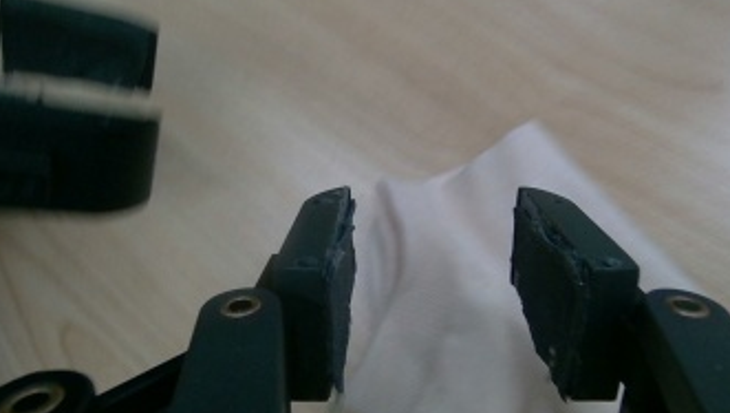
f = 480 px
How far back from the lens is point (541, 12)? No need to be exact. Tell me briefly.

Depth: 0.21 metres.

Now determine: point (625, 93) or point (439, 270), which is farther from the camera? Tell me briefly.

Point (625, 93), I'd say.

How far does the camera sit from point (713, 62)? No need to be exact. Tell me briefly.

0.19 metres.

